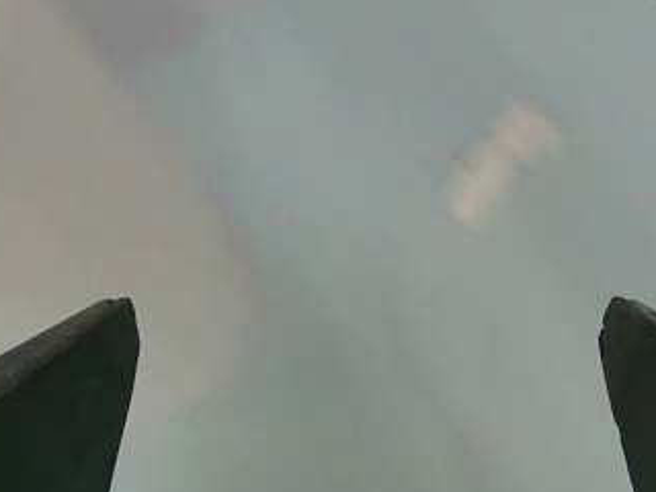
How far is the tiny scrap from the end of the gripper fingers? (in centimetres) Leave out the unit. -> 36.9
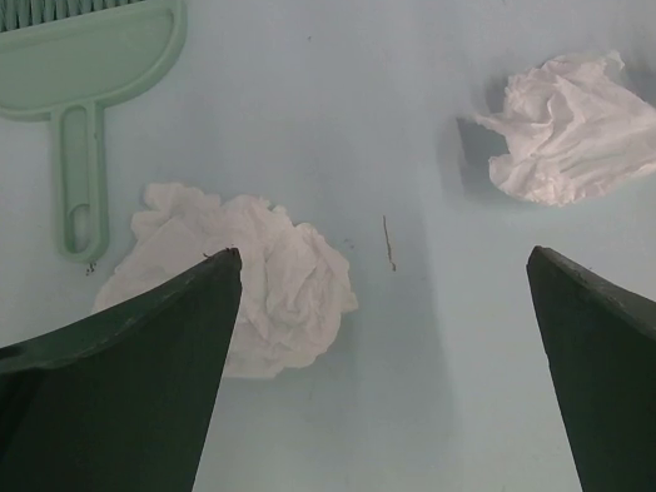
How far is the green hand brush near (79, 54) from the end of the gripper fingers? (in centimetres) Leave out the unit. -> 21.0
